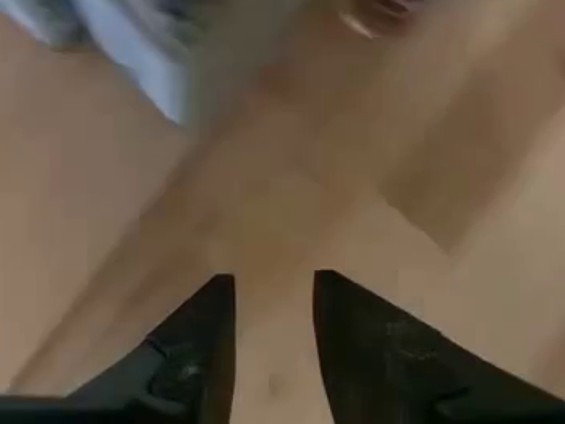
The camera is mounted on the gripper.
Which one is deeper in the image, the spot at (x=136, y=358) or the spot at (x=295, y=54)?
The spot at (x=295, y=54).
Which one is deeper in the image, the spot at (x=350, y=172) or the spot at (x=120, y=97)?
The spot at (x=350, y=172).
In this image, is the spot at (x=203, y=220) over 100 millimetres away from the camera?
Yes.
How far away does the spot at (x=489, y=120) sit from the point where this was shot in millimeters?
236 millimetres.
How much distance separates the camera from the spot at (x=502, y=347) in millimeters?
234 millimetres.
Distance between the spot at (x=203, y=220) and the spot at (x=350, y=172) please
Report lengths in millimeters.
65 millimetres.
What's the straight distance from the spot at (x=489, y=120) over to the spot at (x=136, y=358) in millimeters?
209 millimetres.
